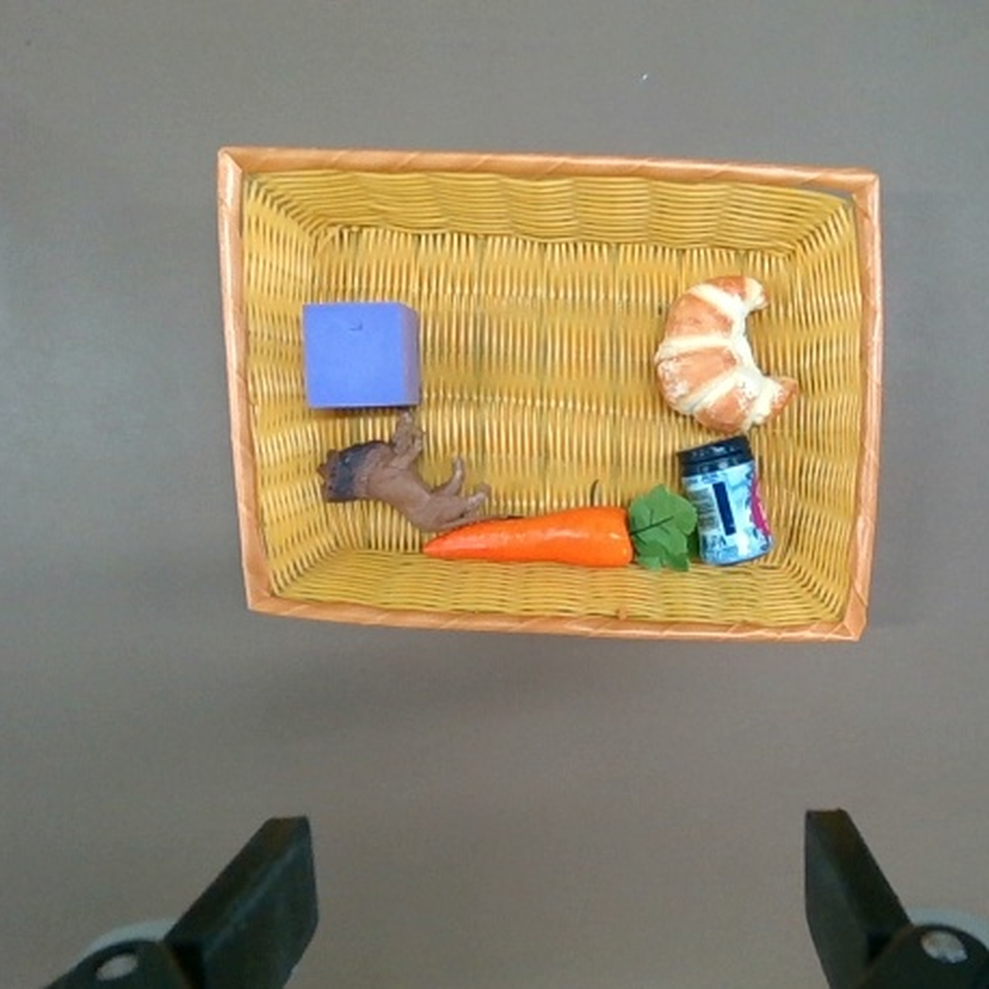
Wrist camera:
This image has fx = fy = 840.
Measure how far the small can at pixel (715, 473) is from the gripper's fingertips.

Distance is 15.1 inches.

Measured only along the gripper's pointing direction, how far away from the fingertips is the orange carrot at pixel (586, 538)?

15.2 inches in the pointing direction.

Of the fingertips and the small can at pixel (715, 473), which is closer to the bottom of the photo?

The fingertips are nearer the bottom of the photo than the small can at pixel (715, 473).

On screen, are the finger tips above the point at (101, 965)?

Yes.

